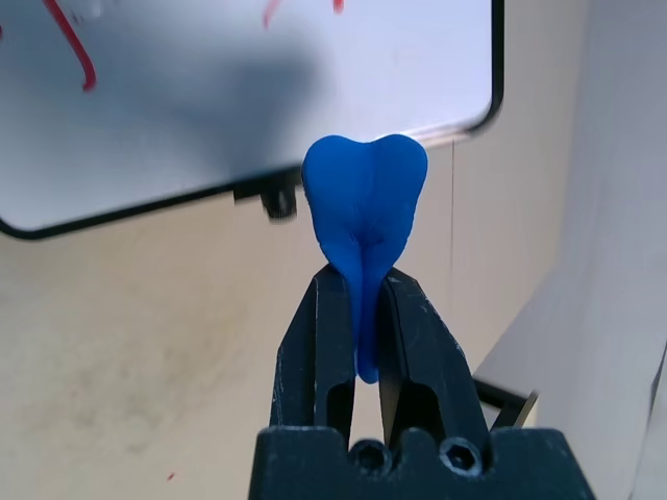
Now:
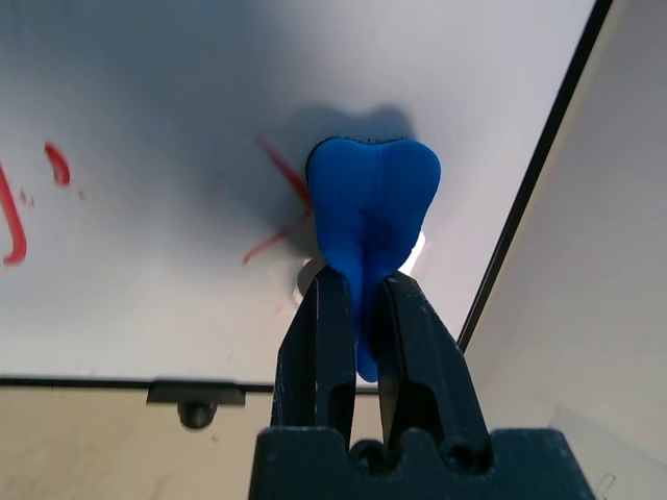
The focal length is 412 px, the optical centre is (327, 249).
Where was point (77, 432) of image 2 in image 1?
[195, 292]
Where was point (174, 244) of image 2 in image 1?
[204, 28]
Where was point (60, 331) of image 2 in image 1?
[145, 149]
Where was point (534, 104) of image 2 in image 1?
out of view
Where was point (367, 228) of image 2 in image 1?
moved
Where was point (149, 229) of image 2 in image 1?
[180, 20]
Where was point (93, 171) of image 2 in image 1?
out of view
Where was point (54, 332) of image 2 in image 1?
[140, 151]
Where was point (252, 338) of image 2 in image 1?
[300, 109]
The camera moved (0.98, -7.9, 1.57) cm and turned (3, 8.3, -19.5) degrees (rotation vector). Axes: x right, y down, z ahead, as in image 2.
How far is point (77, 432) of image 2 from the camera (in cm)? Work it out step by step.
Same point in image 1: (195, 292)
Lens distortion: small
With the camera's turn undone = (195, 292) rotated by (-3, -8.3, 19.5) degrees = (115, 257)
Disparity in y = 257 - 432 = -175 px
Pixels from centre = 257 - 249 = 8 px
Depth = (focal length * move down - pixels from centre * move ahead) / disparity = (412 * (-7.9) - 8 * 1.57) / (-175) = (-3254.8 - 12.56) / (-175) = -3267.36 / (-175) = 18.7 cm
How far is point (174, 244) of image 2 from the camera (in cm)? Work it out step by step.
Same point in image 1: (204, 28)
Lens distortion: small
With the camera's turn undone = (204, 28) rotated by (-3, -8.3, 19.5) degrees = (222, 8)
Disparity in y = 8 - 244 = -236 px
Pixels from centre = 8 - 249 = -241 px
Depth = (focal length * move down - pixels from centre * move ahead) / disparity = (412 * (-7.9) - (-241) * 1.57) / (-236) = (-3254.8 - (-378.37)) / (-236) = -2876.43 / (-236) = 12.2 cm
